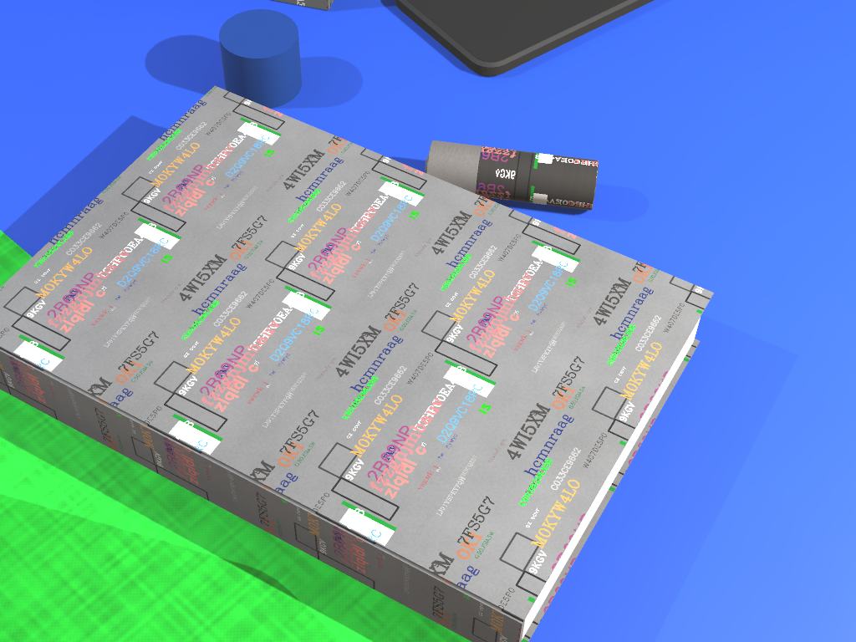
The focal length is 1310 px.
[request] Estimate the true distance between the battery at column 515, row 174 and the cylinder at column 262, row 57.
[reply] 12.4 cm.
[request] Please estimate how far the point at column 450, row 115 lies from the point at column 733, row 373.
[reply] 17.9 cm.
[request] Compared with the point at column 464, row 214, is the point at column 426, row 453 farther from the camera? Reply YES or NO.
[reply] NO.
